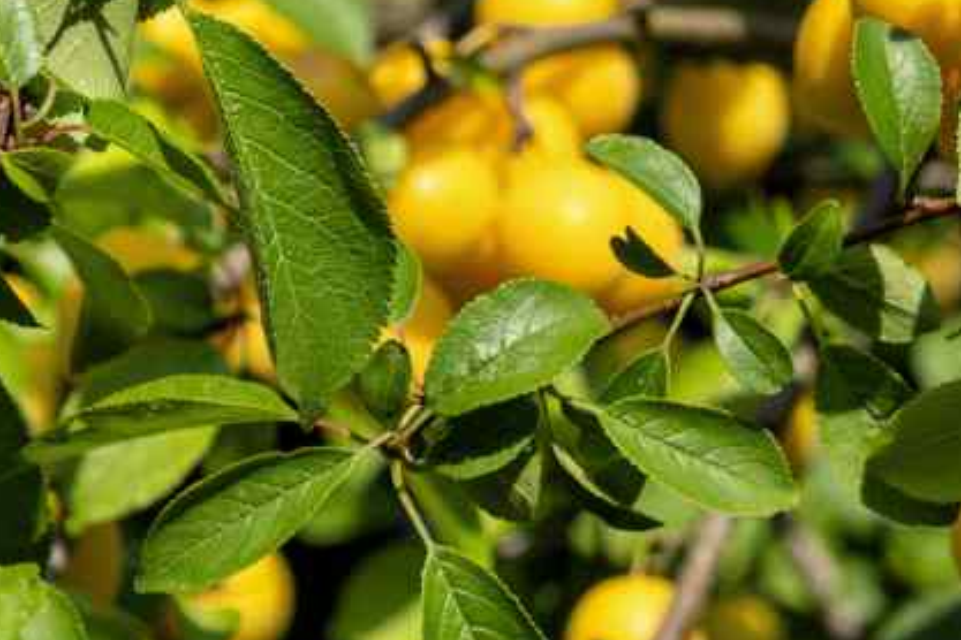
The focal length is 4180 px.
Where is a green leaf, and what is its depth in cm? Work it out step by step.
Pixel: (300, 215)
Endpoints: (226, 21), (351, 378)
Apparent size = sqrt((351 - 226)^2 + (378 - 21)^2) = 378 px
True size ≈ 5.4 cm
Distance from the camera = focal length * true size / apparent size = 4180 * 5.4 / 378 = 59.7 cm
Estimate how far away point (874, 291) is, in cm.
66.8
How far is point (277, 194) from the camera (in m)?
0.593
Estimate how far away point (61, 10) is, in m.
0.598
